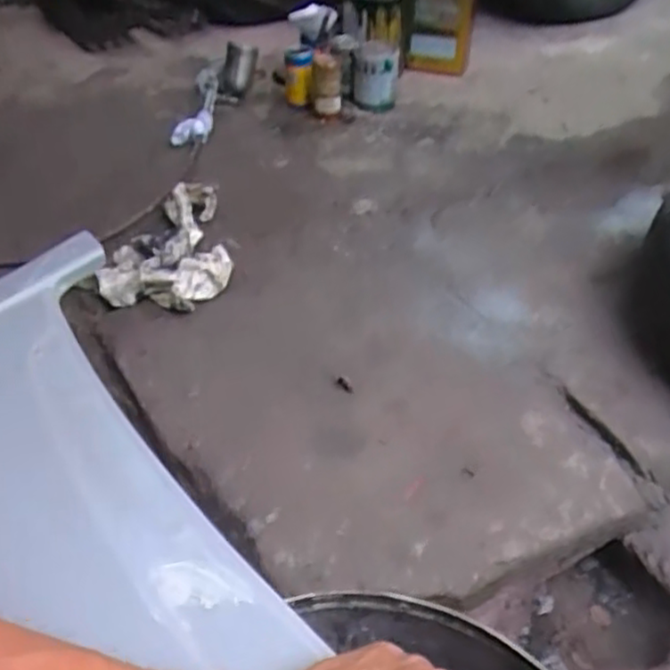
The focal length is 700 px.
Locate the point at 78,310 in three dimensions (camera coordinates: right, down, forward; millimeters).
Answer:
(-425, -41, 1160)

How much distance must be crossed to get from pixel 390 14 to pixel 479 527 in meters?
1.297

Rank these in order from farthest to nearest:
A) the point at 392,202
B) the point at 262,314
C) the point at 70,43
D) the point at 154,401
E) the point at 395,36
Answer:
the point at 70,43 > the point at 395,36 > the point at 392,202 > the point at 262,314 > the point at 154,401

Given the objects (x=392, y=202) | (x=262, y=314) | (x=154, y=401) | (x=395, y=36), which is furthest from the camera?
(x=395, y=36)

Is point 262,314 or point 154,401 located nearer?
point 154,401

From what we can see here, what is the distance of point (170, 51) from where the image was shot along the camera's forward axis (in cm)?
211.6

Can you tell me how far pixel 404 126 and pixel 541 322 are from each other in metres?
0.678

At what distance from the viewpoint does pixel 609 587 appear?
0.919m

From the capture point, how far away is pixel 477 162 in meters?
1.437

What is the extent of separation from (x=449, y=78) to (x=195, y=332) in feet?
3.679

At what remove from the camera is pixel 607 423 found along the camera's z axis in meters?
0.973

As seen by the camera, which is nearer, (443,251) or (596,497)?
(596,497)

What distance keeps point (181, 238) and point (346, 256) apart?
0.302 metres

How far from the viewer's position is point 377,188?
1.329 metres

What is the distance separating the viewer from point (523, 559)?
0.824 m

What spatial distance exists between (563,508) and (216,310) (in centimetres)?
59.4

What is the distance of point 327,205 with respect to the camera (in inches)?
50.94

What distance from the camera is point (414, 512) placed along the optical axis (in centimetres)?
85.5

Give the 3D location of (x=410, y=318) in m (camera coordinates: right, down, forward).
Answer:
(0.118, -0.026, 1.106)

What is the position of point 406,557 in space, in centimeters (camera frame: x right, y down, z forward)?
(8.2, 25.6, 81.2)

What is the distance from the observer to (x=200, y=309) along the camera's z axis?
1.111 meters

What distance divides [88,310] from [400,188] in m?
0.598

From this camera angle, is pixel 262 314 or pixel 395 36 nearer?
pixel 262 314
